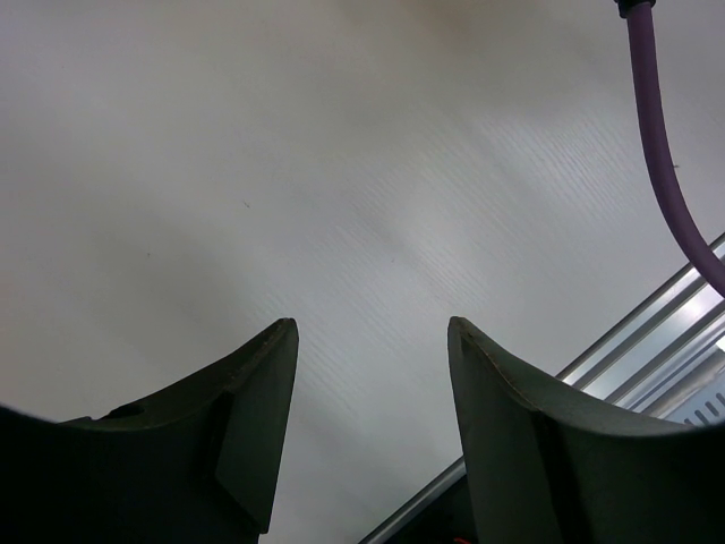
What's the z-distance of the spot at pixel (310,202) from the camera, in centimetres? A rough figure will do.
About 33 cm from the camera.
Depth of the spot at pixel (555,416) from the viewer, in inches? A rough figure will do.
It's roughly 3 in from the lens.
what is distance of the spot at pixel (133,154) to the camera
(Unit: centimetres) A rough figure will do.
Somewhere near 32 cm.
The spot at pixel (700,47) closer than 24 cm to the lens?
nope
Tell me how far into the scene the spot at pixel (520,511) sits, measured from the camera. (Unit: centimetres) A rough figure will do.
Close to 8 cm.
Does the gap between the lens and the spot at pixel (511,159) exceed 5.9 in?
yep
